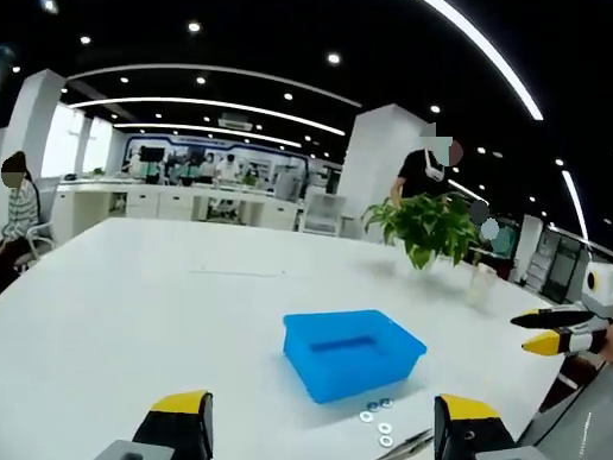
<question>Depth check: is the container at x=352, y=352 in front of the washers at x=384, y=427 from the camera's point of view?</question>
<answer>No</answer>
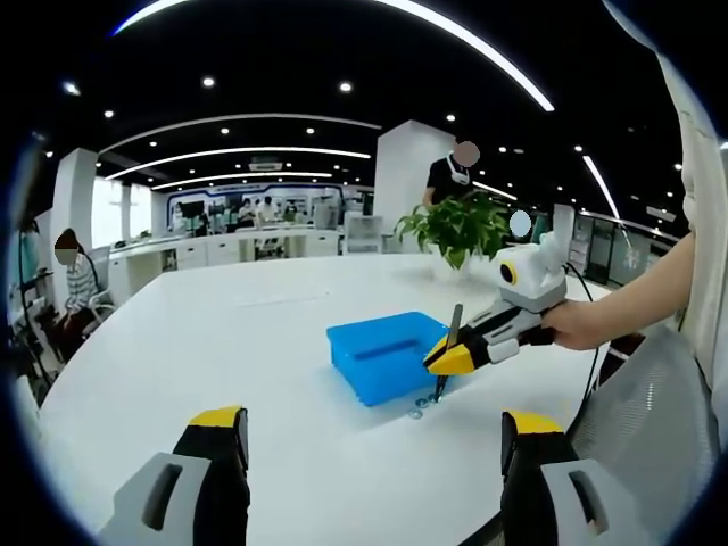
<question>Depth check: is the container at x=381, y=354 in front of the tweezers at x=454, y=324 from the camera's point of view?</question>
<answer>No</answer>
